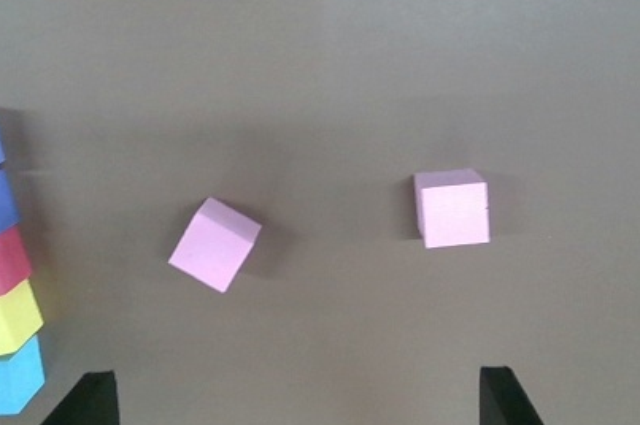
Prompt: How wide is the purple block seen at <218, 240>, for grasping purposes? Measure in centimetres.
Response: Maybe 6.1 cm.

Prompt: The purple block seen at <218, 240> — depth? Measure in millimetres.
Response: It's roughly 595 mm from the lens.

